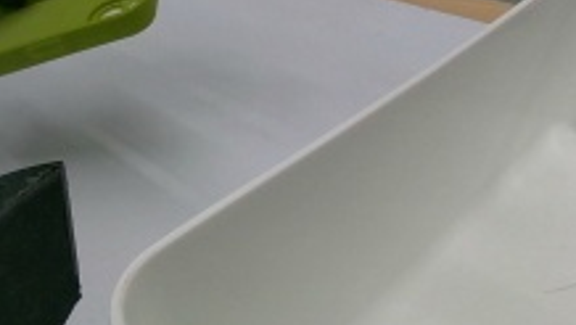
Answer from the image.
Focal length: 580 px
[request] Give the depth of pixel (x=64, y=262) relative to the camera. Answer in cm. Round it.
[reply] About 9 cm.
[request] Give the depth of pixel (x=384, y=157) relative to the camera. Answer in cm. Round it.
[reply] About 20 cm.
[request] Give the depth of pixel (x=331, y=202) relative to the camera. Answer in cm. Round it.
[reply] About 18 cm.
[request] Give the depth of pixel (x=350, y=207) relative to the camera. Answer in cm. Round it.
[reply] About 19 cm.
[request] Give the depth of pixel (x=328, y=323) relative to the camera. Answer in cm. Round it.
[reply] About 21 cm.
